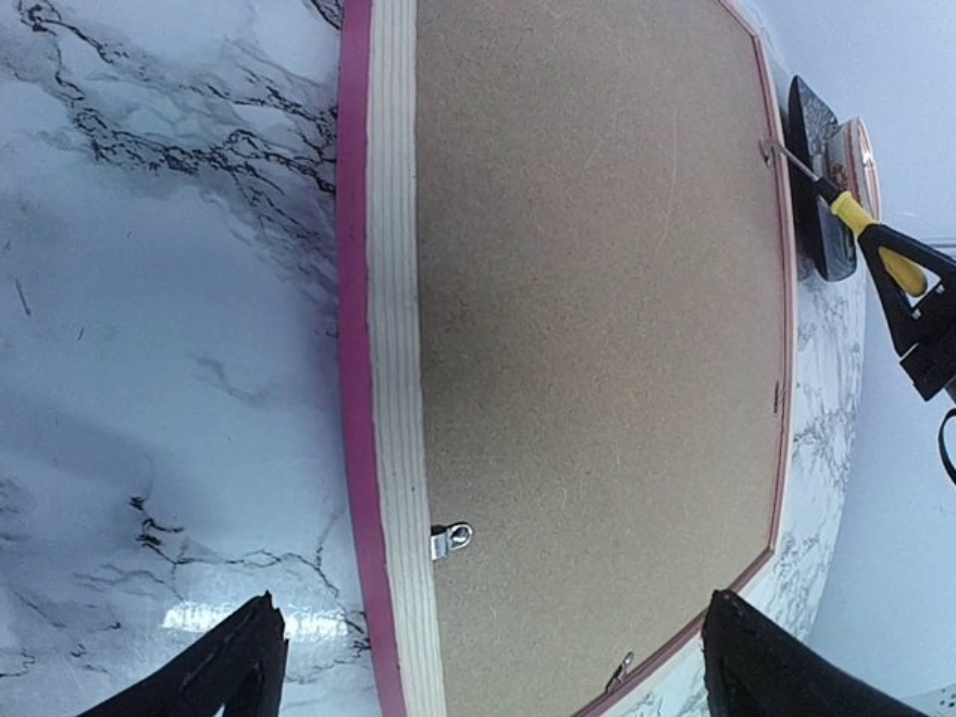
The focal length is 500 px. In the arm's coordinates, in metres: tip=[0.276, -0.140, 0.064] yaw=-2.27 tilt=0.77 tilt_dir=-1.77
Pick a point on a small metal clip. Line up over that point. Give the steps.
Small metal clip: pixel (450, 538)
Going straight down, the gripper lands at: (389, 560)
Error right in the image ≈ 0.023 m
Error up in the image ≈ -0.001 m
Image right, in the arm's axes = (cos(yaw), sin(yaw)) = (cos(-2.27), sin(-2.27)) = (-0.644, -0.765)
Image up, in the arm's axes = (-sin(yaw), cos(yaw)) = (0.765, -0.644)
Move = error right × image right + error up × image up = 0.023 × (-0.644, -0.765) + (-0.001) × (0.765, -0.644) = (-0.016, -0.017) m
Target = tip + move = (0.276, -0.140) + (-0.016, -0.017) = (0.260, -0.157) m
Length of the move = √((-0.016)² + (-0.017)²) = 0.023 m
Lined up before the move (within 0.02 m)? 0.023 ≥ 0.02, so no
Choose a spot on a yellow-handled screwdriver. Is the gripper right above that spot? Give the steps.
Yellow-handled screwdriver: pixel (907, 275)
Going straight down, the gripper lands at: (389, 560)
Error right in the image ≈ 0.285 m
Error up in the image ≈ 0.092 m
Image right, in the arm's axes = (cos(yaw), sin(yaw)) = (cos(-2.27), sin(-2.27)) = (-0.644, -0.765)
Image up, in the arm's axes = (-sin(yaw), cos(yaw)) = (0.765, -0.644)
Move = error right × image right + error up × image up = 0.285 × (-0.644, -0.765) + 0.092 × (0.765, -0.644) = (-0.113, -0.277) m
Target = tip + move = (0.276, -0.140) + (-0.113, -0.277) = (0.163, -0.417) m
Length of the move = √((-0.113)² + (-0.277)²) = 0.299 m
Lined up (within 0.02 m)? 0.299 ≥ 0.02, so no
